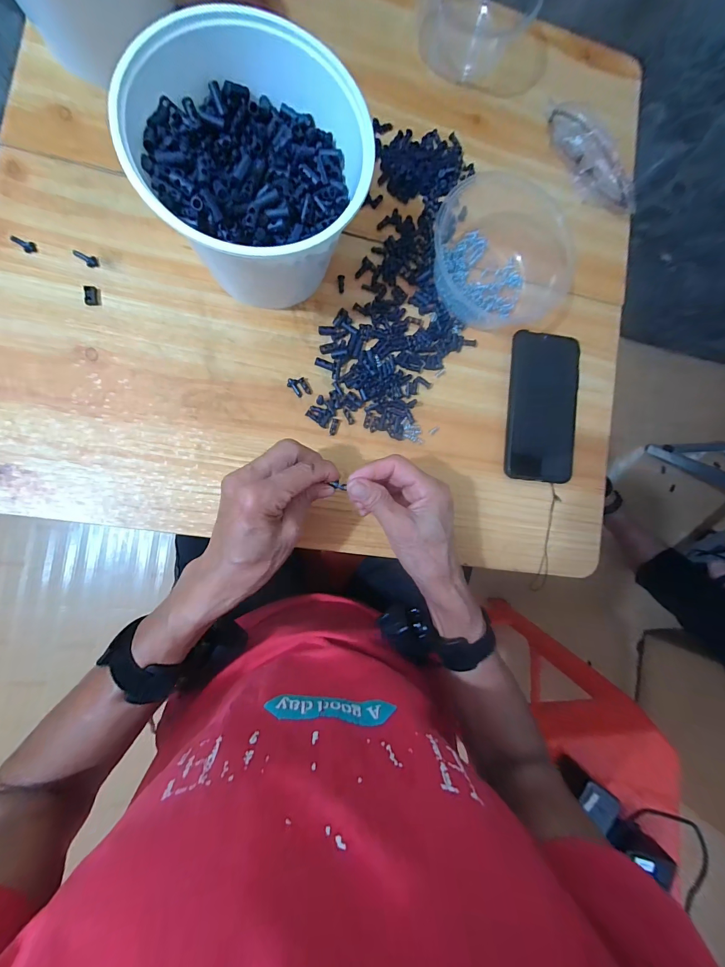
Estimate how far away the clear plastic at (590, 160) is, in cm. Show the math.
Edges: (559, 105), (627, 215)
True size parallel to the image plane ~ 14.9 cm
Size in pixels = sqrt((627 - 559)**2 + (215 - 105)**2) = 129 px
Focal length ~ 350 px
Distance from the camera = focal length * true size / size in pixels = 350 * 14.9 / 129 = 40.4 cm
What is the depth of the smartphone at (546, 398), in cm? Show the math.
Edges: (547, 334), (536, 481)
True size parallel to the image plane ~ 16.6 cm
Size in pixels = sqrt((547 - 536)**2 + (481 - 334)**2) = 147 px
Distance from the camera = focal length * true size / size in pixels = 350 * 16.6 / 147 = 39.5 cm
